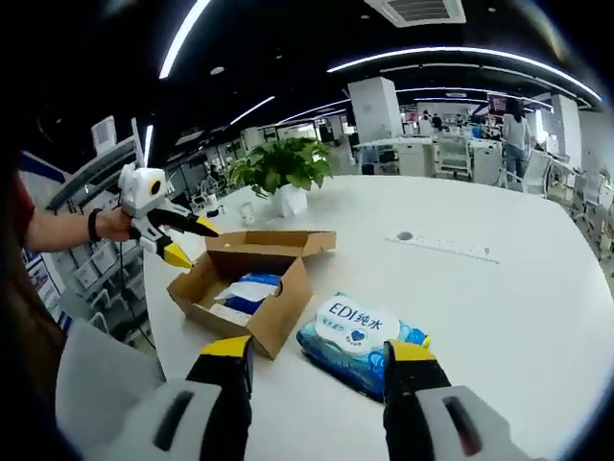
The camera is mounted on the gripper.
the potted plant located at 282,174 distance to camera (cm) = 65.8
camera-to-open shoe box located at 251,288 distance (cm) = 31.3
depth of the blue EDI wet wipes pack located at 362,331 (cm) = 21.2
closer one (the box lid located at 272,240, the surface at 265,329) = surface at 265,329
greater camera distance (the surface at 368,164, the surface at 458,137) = surface at 368,164
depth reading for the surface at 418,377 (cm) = 6.2
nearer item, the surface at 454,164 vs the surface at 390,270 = surface at 390,270
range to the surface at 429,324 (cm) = 25.8
